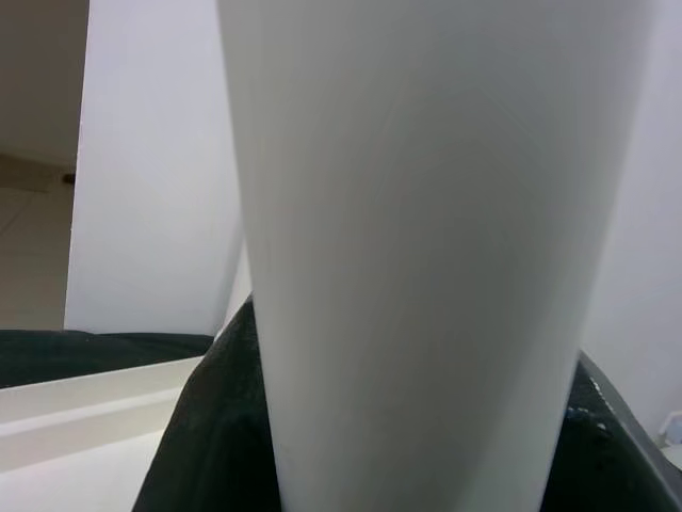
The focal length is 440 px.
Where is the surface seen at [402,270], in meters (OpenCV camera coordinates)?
(0.007, 0.002, 0.054)

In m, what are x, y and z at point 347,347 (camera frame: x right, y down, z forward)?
(0.000, 0.012, 0.058)

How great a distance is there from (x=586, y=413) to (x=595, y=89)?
4.5 cm

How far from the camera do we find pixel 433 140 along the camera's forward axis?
0.160 ft

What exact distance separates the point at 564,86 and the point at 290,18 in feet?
0.106

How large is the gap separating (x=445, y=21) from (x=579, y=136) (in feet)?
0.072

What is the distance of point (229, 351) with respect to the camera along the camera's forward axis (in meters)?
0.066

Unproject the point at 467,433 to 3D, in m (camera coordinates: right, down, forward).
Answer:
(0.018, 0.026, 0.063)

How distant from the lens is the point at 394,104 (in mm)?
48

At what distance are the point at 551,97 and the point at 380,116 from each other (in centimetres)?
2.0

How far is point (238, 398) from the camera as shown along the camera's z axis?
6.1cm

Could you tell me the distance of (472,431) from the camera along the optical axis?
0.205ft

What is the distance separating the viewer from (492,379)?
0.060 meters

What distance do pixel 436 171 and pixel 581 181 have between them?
2.1 centimetres

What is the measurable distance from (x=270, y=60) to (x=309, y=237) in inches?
0.84

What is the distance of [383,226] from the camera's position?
52 mm

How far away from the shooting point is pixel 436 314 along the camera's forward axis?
2.18 inches

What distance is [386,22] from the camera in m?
0.045
